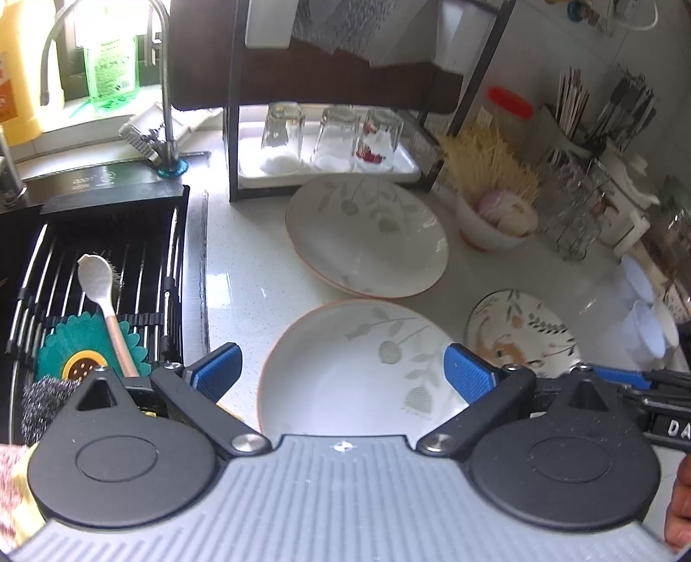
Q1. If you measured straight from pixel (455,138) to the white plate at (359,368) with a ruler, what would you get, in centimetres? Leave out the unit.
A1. 31.4

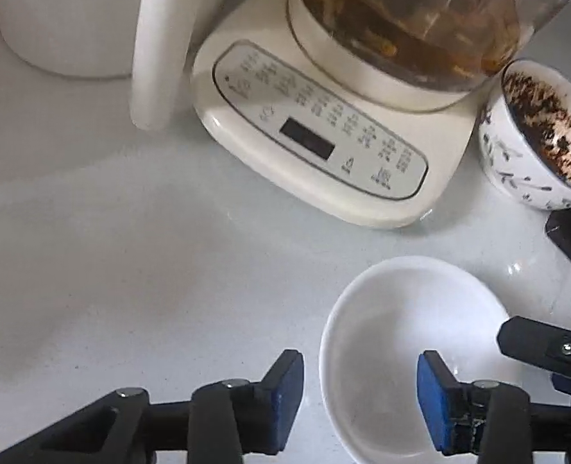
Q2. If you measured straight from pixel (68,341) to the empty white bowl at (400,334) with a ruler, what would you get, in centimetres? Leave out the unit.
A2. 18.4

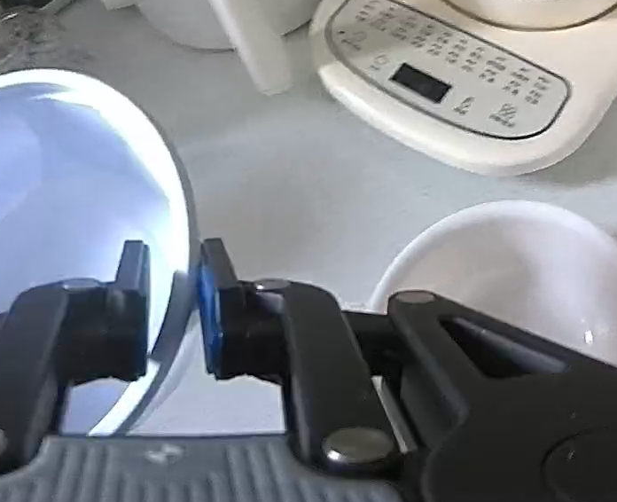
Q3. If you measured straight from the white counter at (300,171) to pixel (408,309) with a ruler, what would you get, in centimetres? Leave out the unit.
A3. 27.0

